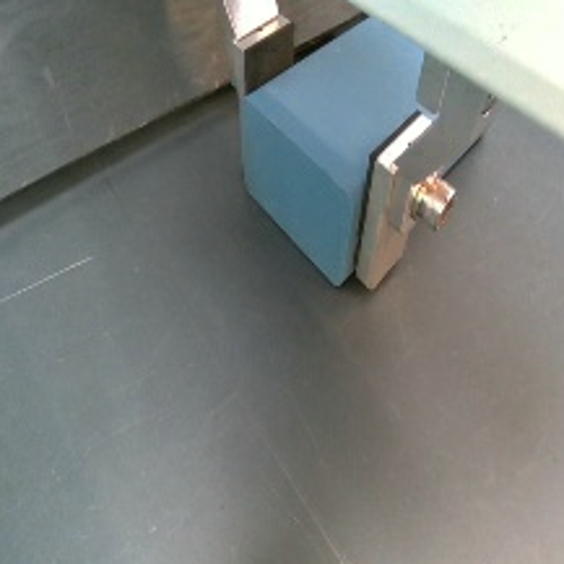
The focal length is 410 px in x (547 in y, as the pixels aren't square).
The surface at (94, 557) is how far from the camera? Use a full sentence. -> Looking through the camera, the surface at (94, 557) is about 100 mm away.
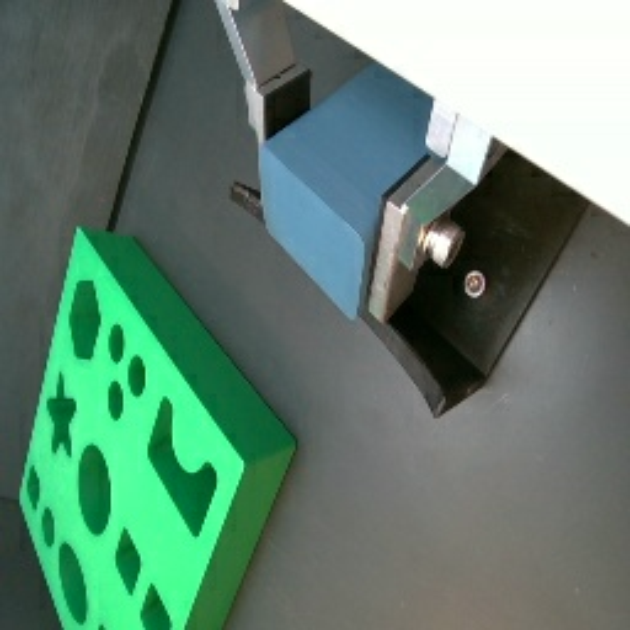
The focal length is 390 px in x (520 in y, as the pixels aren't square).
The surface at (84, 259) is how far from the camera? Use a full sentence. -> Looking through the camera, the surface at (84, 259) is about 314 mm away.
